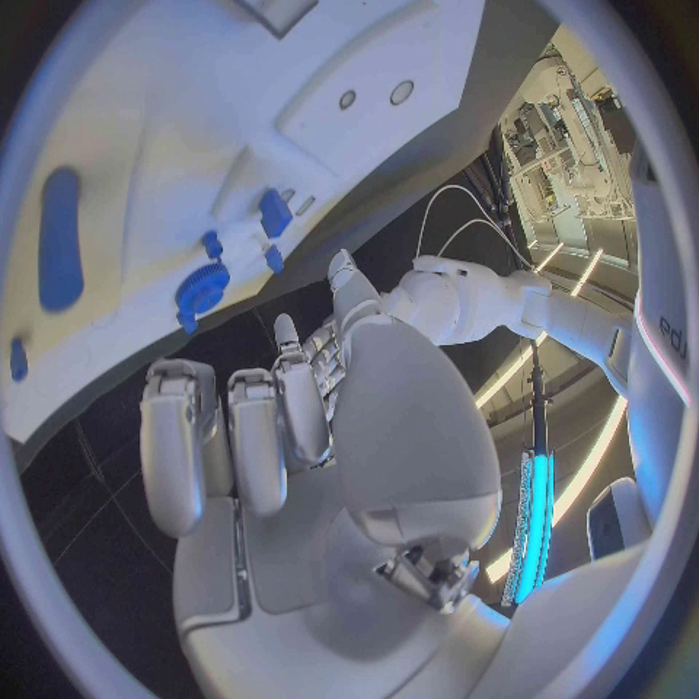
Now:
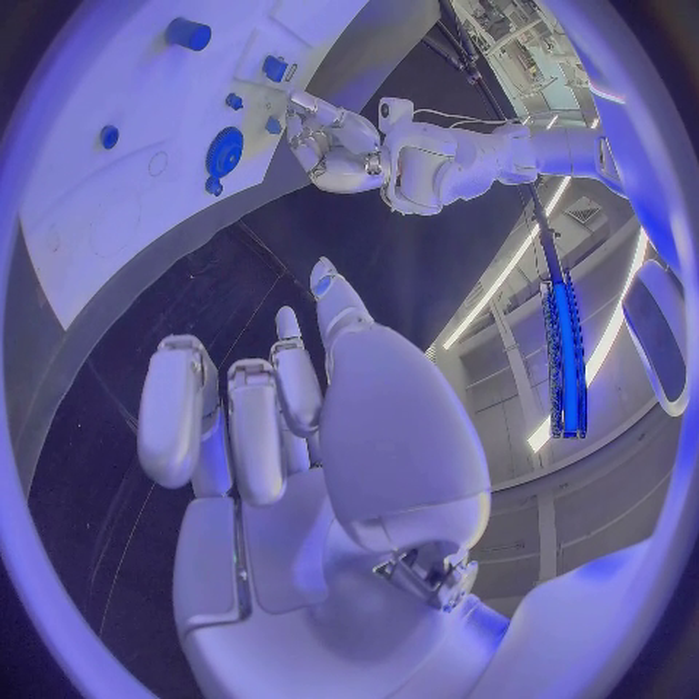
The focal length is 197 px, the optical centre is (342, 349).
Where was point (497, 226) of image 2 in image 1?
[490, 358]
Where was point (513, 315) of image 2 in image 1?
[491, 432]
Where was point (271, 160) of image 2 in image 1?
[270, 276]
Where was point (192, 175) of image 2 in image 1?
[158, 312]
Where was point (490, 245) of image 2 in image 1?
[480, 375]
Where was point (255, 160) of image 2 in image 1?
[248, 280]
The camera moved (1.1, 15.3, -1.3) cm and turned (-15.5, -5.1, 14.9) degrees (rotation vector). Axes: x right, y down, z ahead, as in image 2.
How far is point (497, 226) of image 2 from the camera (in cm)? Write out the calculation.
Same point in image 1: (490, 358)
Lens distortion: too large to triangulate
Depth: about 96.5 cm
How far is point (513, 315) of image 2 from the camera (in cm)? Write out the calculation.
Same point in image 1: (491, 432)
Lens distortion: too large to triangulate
Depth: about 236.9 cm
